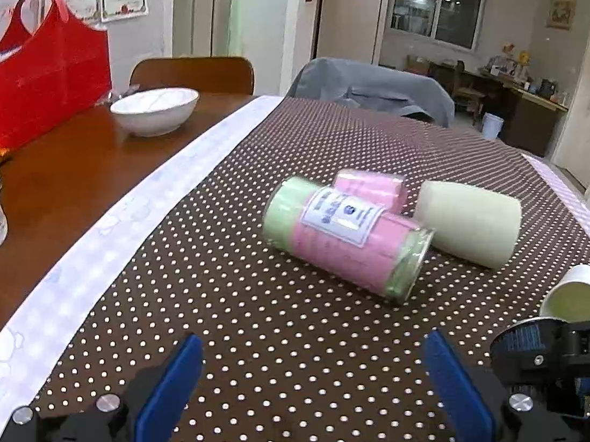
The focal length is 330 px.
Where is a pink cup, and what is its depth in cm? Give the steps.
Position in the image: (372, 186)
Endpoints: (339, 171), (405, 199)
Span in the image = √((405 - 339)² + (199 - 171)²) = 72 px
True span ≈ 7.2 cm
Depth = focal length · true span / span in the image = 330 · 7.2 / 72 = 33.0 cm
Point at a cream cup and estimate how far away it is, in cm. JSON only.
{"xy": [471, 221], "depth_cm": 28.8}
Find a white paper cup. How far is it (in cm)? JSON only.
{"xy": [576, 299], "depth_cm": 23.0}
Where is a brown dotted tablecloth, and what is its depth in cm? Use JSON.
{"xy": [283, 328], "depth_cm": 23.8}
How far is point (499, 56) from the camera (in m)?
3.804
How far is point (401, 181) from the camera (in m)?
0.318
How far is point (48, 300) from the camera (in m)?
0.218
